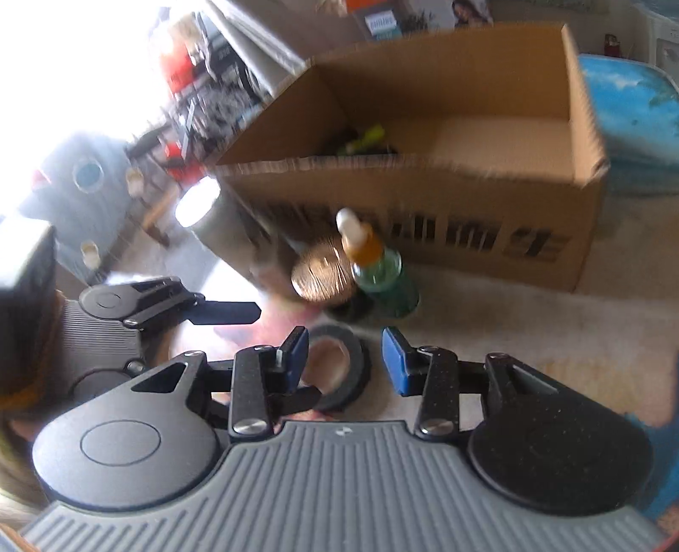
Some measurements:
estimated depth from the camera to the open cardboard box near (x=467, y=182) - 0.142 metres
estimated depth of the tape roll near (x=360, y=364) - 0.205 metres
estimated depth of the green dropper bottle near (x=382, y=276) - 0.192 metres
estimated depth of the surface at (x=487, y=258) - 0.195 metres
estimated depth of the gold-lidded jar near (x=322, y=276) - 0.226 metres
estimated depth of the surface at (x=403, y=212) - 0.192 metres
